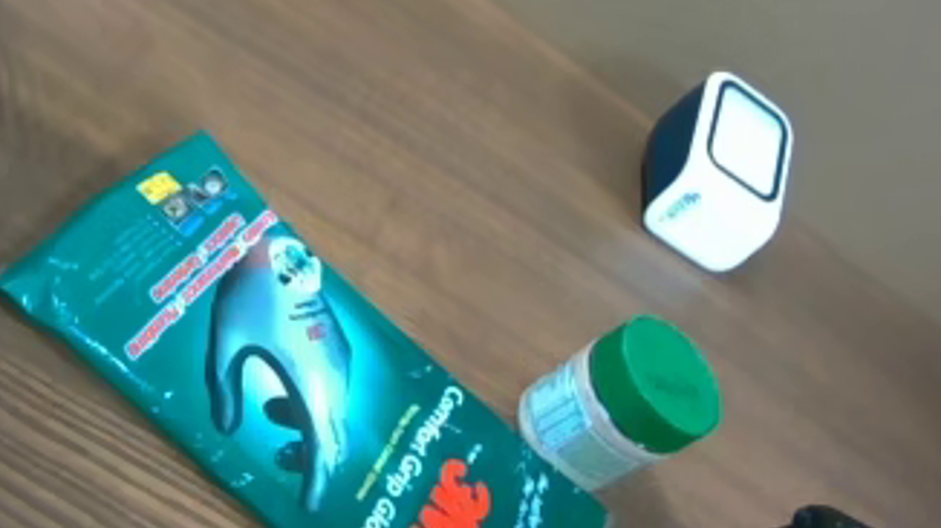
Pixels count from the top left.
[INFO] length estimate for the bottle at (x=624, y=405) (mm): 93
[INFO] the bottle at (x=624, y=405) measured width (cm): 6.3
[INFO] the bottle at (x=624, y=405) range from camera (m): 0.444
